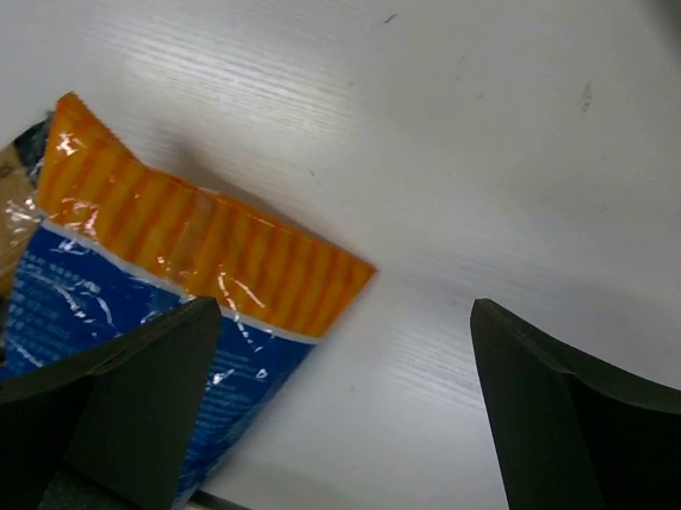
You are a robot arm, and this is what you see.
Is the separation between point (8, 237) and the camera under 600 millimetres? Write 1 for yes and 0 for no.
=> 1
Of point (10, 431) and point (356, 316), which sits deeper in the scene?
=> point (356, 316)
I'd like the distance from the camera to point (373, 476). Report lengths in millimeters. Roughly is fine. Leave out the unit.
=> 319
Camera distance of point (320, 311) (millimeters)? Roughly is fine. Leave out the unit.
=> 272
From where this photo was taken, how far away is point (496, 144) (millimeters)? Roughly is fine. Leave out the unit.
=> 259
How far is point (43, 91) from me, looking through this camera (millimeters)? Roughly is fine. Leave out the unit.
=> 293
